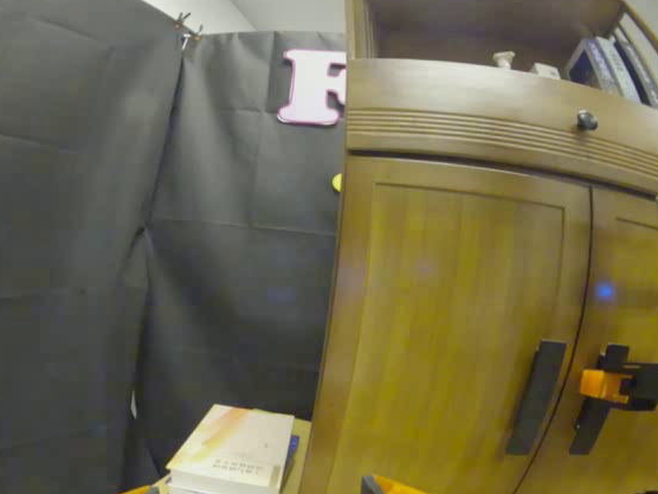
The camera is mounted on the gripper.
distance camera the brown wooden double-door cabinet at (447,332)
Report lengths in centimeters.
39.8

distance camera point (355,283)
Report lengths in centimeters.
42.0

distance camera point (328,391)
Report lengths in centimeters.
42.2

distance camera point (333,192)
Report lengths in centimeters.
101.0

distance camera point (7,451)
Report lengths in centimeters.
46.2

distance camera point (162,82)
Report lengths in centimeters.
97.1

